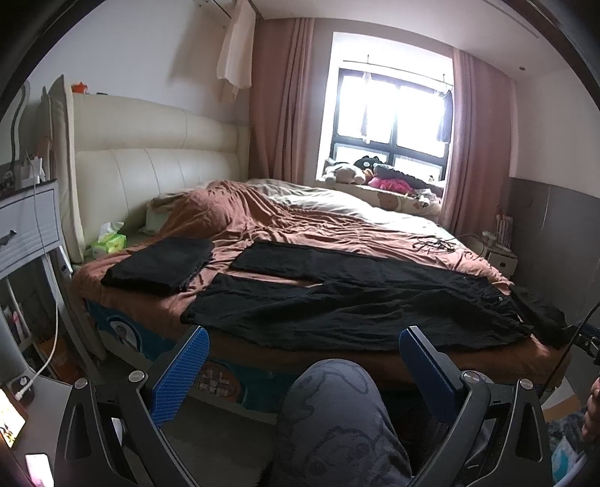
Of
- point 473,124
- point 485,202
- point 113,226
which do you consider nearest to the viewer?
point 113,226

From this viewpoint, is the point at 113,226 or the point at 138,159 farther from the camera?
the point at 138,159

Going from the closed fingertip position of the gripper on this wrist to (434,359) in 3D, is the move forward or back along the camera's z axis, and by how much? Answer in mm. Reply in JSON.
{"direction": "back", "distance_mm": 49}

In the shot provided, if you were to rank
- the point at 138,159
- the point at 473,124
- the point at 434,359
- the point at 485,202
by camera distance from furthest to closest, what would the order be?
1. the point at 485,202
2. the point at 473,124
3. the point at 138,159
4. the point at 434,359

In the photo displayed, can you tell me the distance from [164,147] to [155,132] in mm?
123

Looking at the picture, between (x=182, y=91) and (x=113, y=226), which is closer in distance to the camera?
(x=113, y=226)

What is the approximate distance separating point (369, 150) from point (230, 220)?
7.254ft

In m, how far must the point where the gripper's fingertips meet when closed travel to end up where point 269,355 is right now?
0.301

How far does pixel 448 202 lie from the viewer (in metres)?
1.645

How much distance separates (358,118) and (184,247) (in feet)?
8.435

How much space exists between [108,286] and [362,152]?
2742mm

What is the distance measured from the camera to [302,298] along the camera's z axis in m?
0.492

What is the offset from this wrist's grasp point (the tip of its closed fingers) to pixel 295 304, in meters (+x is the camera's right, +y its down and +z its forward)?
(-0.015, 0.064, 0.340)

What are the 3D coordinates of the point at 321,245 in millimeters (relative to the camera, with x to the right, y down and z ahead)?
(74, -48, 912)

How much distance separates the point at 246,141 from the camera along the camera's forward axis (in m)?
1.808

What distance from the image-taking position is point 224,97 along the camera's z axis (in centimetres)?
137.9

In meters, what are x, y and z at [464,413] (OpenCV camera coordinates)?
(0.055, 0.053, 0.050)

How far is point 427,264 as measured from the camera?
841mm

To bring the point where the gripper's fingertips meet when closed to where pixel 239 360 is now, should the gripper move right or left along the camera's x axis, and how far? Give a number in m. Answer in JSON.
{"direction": "left", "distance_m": 0.124}

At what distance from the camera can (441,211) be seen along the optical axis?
5.785ft

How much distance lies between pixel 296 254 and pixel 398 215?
1214mm

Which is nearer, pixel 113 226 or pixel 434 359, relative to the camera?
pixel 434 359

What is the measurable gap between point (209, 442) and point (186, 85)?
1725mm

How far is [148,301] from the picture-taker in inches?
16.88

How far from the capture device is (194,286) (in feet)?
1.770

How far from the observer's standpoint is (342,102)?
2.297 meters

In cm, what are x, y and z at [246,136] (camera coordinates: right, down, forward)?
(-49.0, -106.5, 179.4)
